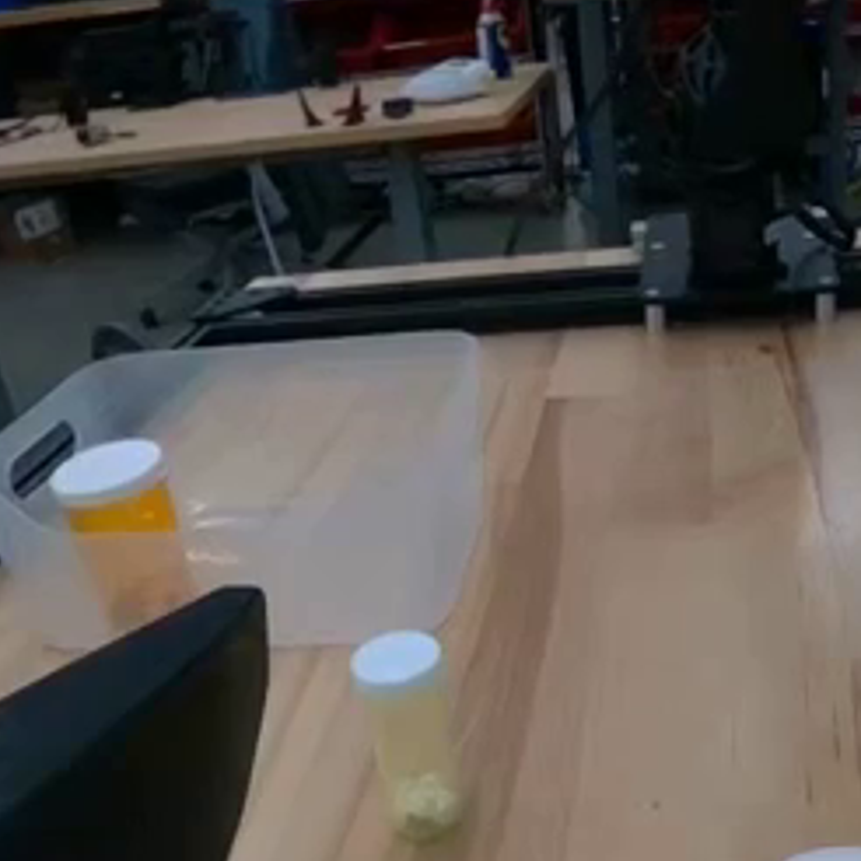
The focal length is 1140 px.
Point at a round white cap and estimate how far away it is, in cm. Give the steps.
Location: (110, 470)
Edges: (54, 486), (163, 459)
Size in pixels = sqrt((163 - 54)^2 + (486 - 459)^2) = 112 px
Physical size: about 4.3 cm
Depth = focal length * physical size / size in pixels = 1140 * 4.3 / 112 = 43.8 cm
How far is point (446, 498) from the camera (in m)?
0.450
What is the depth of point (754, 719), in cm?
38.0
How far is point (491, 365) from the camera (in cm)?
70.0
